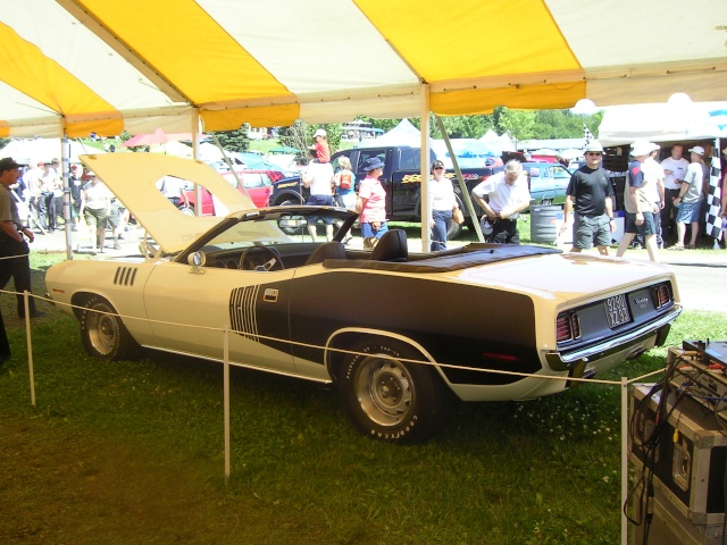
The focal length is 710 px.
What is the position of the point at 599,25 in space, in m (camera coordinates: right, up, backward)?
(1.91, 2.00, -5.75)

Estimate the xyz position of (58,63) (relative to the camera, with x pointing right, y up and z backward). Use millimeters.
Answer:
(-4179, 2871, -9711)

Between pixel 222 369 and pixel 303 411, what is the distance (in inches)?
48.5

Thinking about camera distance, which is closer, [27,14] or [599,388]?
[599,388]

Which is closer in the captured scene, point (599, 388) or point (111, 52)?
point (599, 388)

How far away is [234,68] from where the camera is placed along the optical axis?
828 centimetres

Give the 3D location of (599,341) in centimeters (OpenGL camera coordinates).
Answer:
(128, -37, -385)

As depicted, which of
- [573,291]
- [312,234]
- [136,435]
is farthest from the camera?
[312,234]

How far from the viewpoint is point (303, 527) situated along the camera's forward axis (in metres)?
3.38

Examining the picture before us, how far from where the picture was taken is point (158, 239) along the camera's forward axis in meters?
5.75

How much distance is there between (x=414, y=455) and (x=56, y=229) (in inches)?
757

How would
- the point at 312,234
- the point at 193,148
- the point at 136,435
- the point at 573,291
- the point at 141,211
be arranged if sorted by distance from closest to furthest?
the point at 573,291
the point at 136,435
the point at 141,211
the point at 312,234
the point at 193,148

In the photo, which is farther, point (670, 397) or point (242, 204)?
point (242, 204)

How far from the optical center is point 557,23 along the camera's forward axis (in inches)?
230

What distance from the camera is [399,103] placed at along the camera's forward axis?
763 cm

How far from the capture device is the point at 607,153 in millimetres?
15258

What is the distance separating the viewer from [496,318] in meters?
3.64

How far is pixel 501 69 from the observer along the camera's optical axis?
666 cm

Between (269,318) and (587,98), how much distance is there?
12.1ft

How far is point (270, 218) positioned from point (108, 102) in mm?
6337

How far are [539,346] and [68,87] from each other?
362 inches

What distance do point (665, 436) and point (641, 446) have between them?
17 centimetres

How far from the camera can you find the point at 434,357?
3855mm
